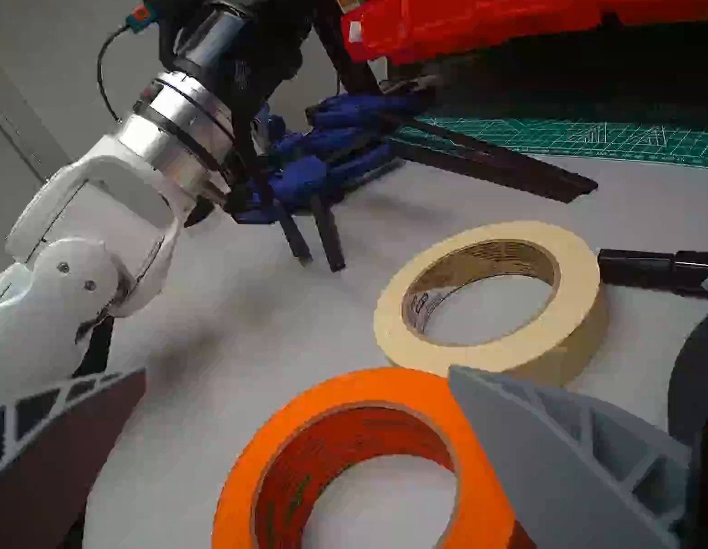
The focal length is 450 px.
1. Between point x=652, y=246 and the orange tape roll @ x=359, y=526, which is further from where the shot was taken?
point x=652, y=246
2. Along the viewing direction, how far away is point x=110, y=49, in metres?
1.866
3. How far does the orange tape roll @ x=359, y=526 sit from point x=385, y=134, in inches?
19.0
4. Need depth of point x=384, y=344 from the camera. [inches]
9.1
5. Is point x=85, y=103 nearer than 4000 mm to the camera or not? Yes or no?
Yes.
